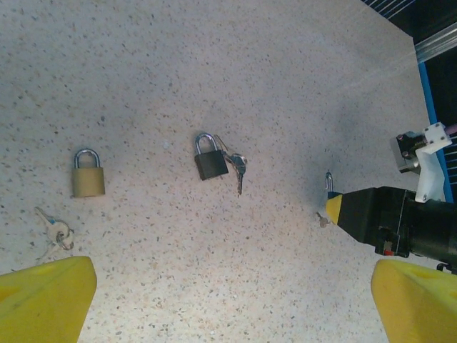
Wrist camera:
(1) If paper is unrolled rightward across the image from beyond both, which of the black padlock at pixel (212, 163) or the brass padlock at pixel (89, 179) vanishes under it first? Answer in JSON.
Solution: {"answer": "the brass padlock"}
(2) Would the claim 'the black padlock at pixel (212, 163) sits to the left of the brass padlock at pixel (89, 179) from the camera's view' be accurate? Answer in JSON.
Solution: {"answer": "no"}
